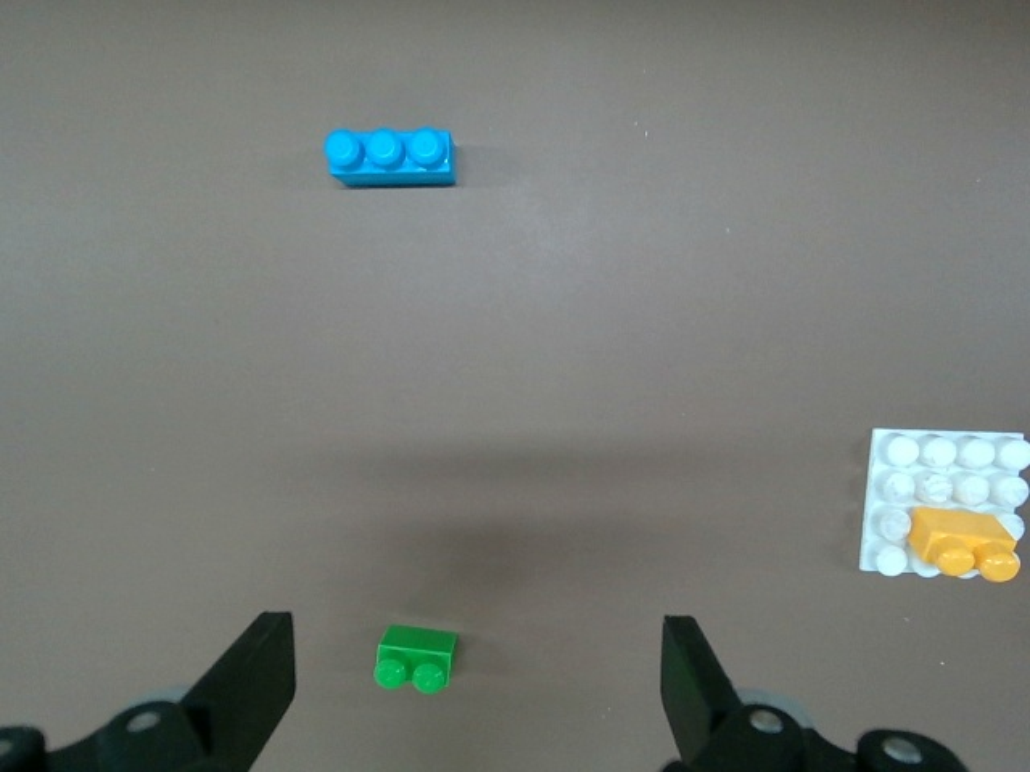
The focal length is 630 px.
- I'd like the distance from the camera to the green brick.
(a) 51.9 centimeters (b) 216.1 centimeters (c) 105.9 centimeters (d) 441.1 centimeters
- a
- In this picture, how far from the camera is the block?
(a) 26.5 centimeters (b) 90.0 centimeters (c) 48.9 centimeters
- c
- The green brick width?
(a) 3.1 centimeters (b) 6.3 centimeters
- b
